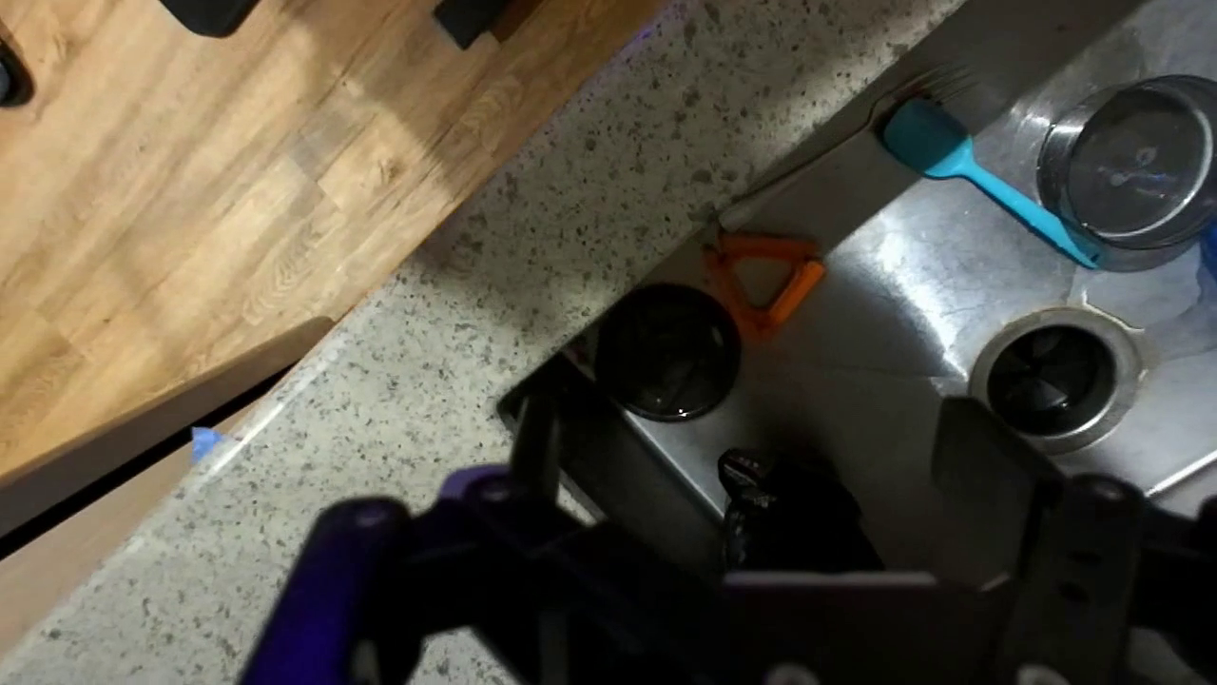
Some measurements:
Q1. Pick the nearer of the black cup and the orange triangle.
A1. black cup

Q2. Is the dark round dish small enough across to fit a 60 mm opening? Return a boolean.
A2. False

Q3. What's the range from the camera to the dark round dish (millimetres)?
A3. 527

